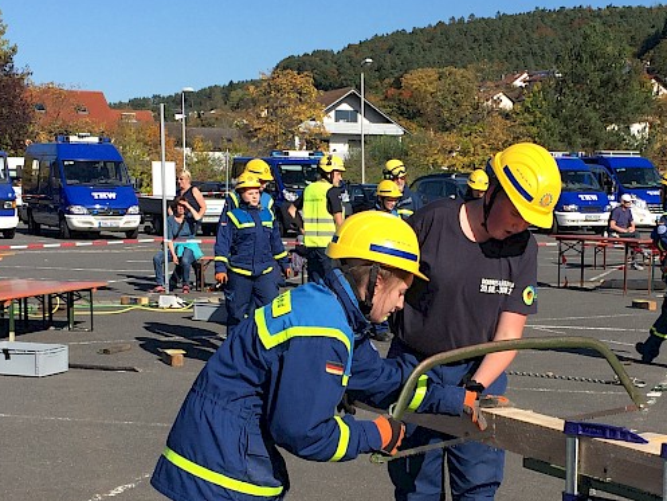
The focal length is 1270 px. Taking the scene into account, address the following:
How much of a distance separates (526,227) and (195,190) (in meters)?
15.6

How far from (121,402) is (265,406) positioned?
757 cm

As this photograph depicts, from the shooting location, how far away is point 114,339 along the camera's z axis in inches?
626

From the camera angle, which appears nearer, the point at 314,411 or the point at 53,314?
the point at 314,411

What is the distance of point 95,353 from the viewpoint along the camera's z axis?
14592 millimetres

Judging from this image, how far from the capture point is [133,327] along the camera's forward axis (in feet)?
56.4

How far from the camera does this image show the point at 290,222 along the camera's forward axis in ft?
53.7

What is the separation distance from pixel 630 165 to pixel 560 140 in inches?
1078

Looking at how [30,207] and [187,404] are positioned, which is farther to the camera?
[30,207]

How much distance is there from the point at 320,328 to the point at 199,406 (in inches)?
19.9

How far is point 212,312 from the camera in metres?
15.7

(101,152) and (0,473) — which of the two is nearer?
(0,473)

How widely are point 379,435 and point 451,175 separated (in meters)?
31.6

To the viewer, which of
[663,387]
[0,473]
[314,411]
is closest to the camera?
[314,411]

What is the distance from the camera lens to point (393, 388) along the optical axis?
4575 mm

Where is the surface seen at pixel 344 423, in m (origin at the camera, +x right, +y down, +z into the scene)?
(0.03, 0.57, 4.12)

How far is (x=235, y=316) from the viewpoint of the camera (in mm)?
12747

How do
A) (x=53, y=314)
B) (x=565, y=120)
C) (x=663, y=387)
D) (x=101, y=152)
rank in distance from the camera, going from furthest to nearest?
(x=565, y=120), (x=101, y=152), (x=53, y=314), (x=663, y=387)

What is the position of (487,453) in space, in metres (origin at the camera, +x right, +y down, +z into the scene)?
(0.62, 0.81, 5.02)

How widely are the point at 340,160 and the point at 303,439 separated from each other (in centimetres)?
1367

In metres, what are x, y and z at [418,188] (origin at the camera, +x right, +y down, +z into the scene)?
(2.25, -1.62, 33.82)

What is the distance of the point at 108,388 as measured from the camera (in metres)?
12.2

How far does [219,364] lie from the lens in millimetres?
4251
